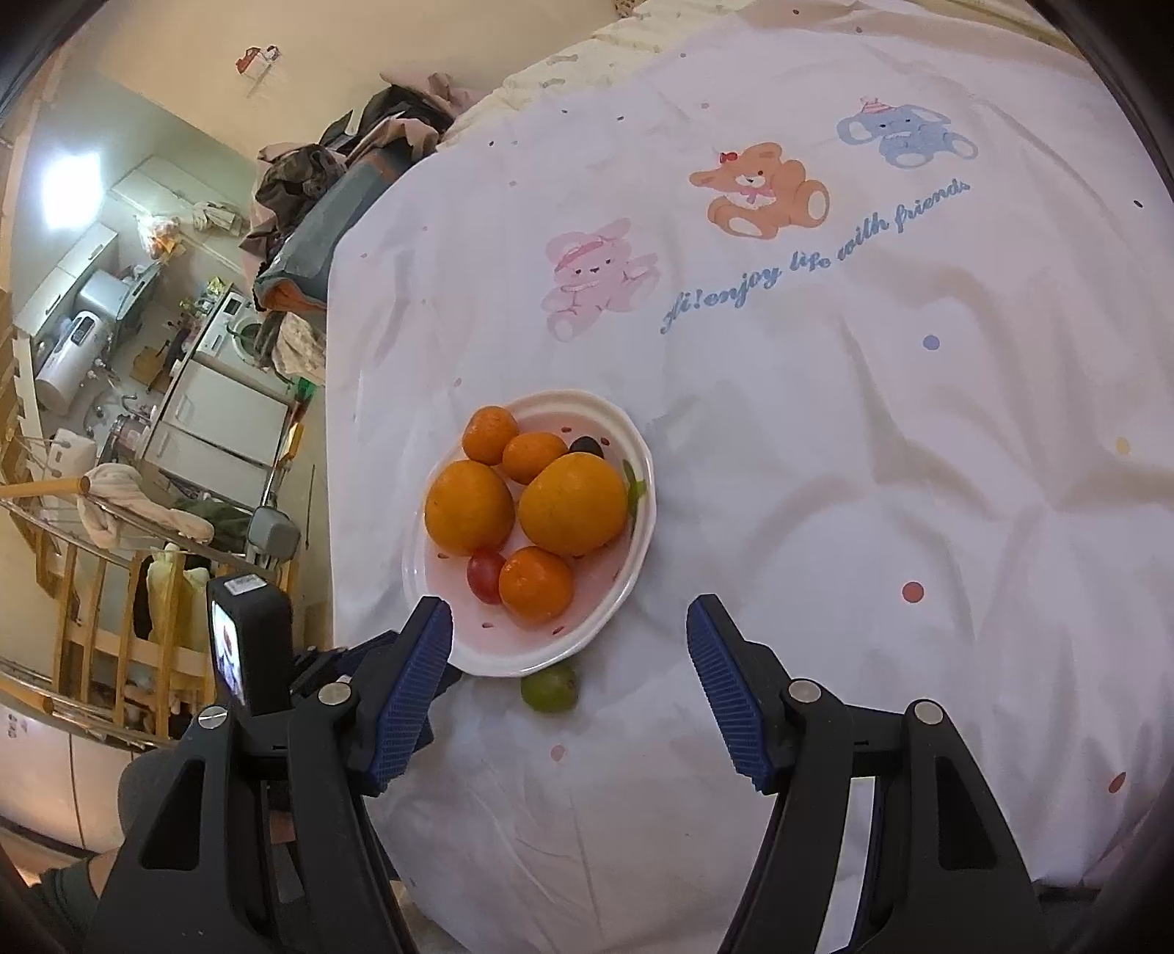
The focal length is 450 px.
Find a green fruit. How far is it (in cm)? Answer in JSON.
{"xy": [552, 690], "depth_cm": 22.7}
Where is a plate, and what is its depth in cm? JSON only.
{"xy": [491, 643], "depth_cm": 27.0}
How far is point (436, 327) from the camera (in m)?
0.47
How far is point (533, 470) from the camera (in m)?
0.29
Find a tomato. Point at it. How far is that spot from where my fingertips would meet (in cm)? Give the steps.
Where the fingertips would meet: pixel (572, 613), depth ≈ 12.9 cm
Tomato: pixel (486, 564), depth ≈ 28.1 cm
Ahead = object depth - fingertip depth = 28.1 - 12.9 = 15.2 cm
Right of the fingertips ≈ -5.3 cm
Down from the fingertips ≈ 1.1 cm
Straight-line distance = √(ahead² + right² + down²) = √(15.2² + (-5.3)² + 1.1²) = 16.1 cm
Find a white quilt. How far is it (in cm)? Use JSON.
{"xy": [902, 409], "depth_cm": 18.0}
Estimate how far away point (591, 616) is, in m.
0.23
